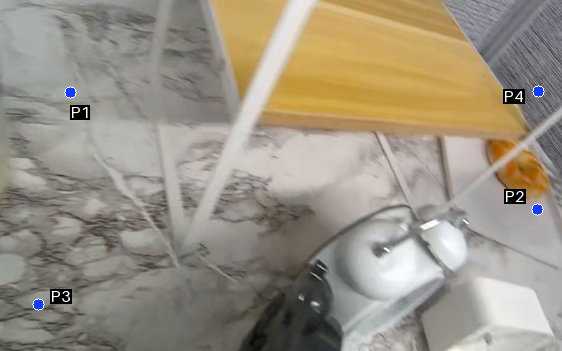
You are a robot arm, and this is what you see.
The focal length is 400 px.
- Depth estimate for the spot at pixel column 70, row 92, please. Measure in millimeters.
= 367
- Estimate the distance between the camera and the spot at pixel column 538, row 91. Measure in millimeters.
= 769
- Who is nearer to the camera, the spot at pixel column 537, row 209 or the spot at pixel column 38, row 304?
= spot at pixel column 38, row 304
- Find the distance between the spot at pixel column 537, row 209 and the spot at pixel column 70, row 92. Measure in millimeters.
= 624
